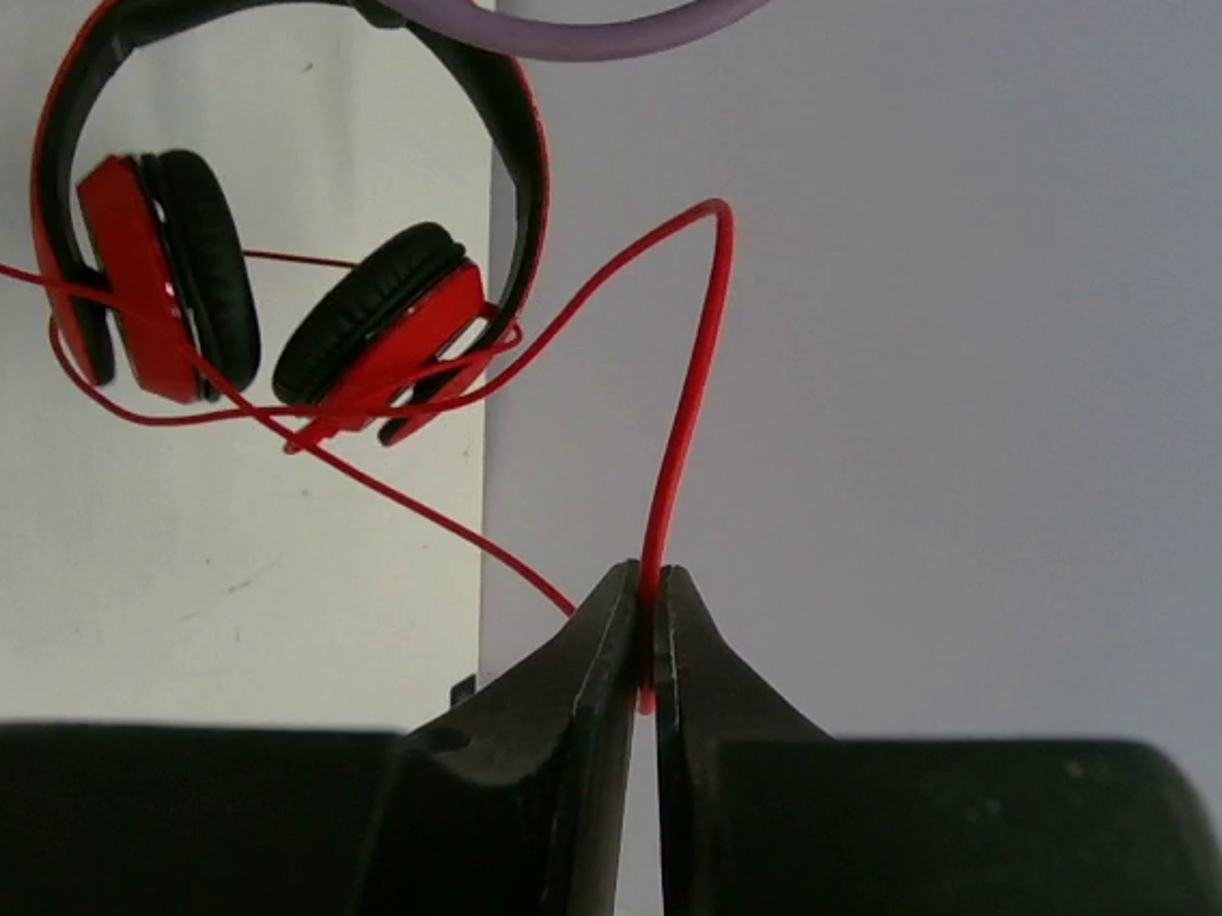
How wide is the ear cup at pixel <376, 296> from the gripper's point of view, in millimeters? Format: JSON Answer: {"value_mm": 21}
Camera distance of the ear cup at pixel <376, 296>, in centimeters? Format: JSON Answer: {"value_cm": 28.4}
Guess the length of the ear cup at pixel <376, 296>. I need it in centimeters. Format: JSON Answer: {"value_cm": 8.1}
